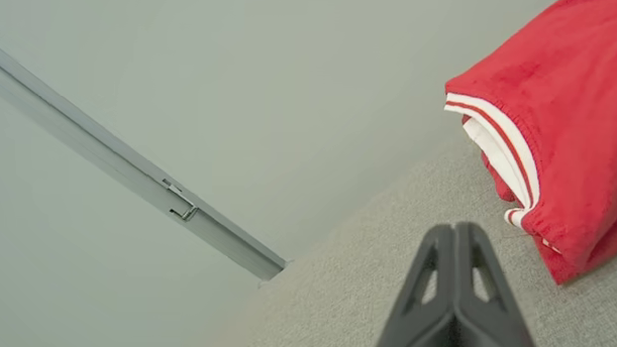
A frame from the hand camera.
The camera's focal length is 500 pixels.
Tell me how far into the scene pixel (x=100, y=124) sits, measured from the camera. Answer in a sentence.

From where the picture was taken, pixel (x=100, y=124) is about 83.2 cm away.

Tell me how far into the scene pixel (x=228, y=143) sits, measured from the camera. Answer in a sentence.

From where the picture was taken, pixel (x=228, y=143) is about 82.4 cm away.

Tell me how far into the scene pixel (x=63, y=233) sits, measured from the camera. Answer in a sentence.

From where the picture was taken, pixel (x=63, y=233) is about 95.2 cm away.

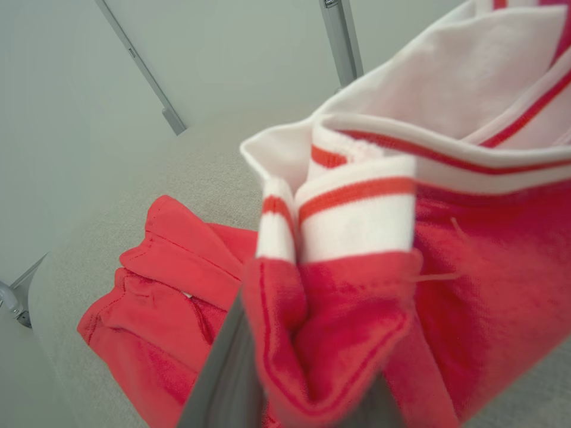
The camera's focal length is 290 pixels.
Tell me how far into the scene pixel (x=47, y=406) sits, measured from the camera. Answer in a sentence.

From where the picture was taken, pixel (x=47, y=406) is about 62.3 cm away.

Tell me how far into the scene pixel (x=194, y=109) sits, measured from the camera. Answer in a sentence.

From where the picture was taken, pixel (x=194, y=109) is about 115.7 cm away.

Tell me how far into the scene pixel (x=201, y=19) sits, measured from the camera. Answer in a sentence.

From where the picture was taken, pixel (x=201, y=19) is about 81.3 cm away.

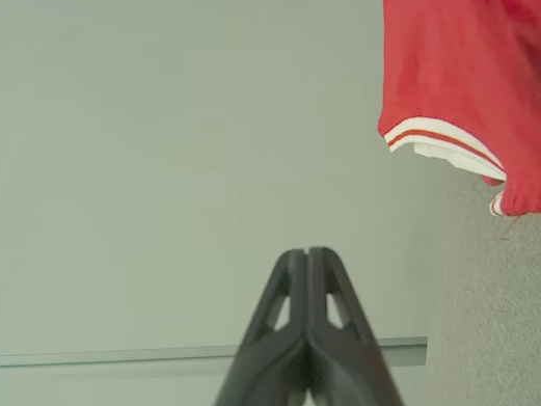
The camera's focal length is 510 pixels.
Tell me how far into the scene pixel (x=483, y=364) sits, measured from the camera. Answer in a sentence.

From where the picture was taken, pixel (x=483, y=364) is about 29.0 cm away.

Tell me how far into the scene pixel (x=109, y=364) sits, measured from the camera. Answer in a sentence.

From where the picture was taken, pixel (x=109, y=364) is about 86.2 cm away.

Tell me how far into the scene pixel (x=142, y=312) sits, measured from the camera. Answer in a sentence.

From where the picture was taken, pixel (x=142, y=312) is about 82.5 cm away.

